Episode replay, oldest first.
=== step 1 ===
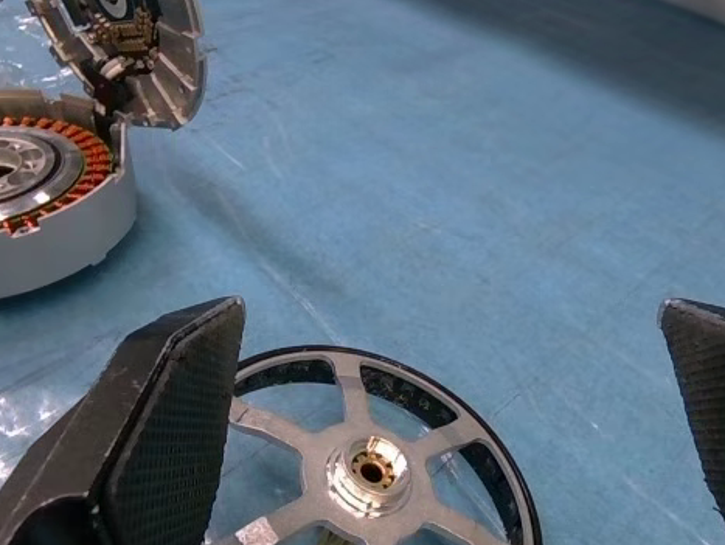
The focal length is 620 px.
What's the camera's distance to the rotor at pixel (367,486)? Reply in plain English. The rotor at pixel (367,486) sits 128 mm from the camera.
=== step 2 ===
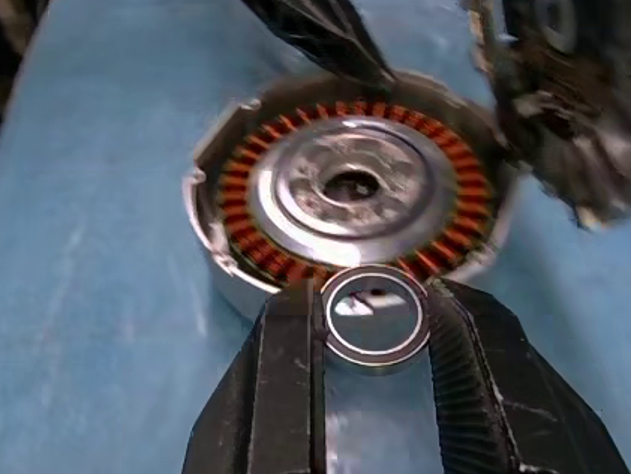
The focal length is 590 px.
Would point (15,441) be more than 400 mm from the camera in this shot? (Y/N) N.
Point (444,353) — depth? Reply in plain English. Point (444,353) is at a depth of 88 mm.
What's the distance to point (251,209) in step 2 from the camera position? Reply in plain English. The depth of point (251,209) in step 2 is 166 mm.
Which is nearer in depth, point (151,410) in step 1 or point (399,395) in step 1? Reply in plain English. Comparing how far point (151,410) in step 1 and point (399,395) in step 1 are from the camera, the nearer is point (151,410) in step 1.
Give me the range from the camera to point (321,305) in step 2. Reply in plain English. Judging by eye, point (321,305) in step 2 is 88 mm from the camera.
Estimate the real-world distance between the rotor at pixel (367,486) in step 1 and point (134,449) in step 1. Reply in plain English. The Euclidean distance from the rotor at pixel (367,486) in step 1 to point (134,449) in step 1 measures 72 mm.
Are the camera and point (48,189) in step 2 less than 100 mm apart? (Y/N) N.
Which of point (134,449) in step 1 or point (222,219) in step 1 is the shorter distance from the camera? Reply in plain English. Between point (134,449) in step 1 and point (222,219) in step 1, the lens is nearest to point (134,449) in step 1.
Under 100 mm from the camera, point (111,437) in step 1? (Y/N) Y.
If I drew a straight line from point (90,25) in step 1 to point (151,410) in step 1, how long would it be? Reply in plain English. The segment joining point (90,25) in step 1 and point (151,410) in step 1 has a length of 177 mm.
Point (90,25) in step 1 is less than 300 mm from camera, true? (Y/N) Y.
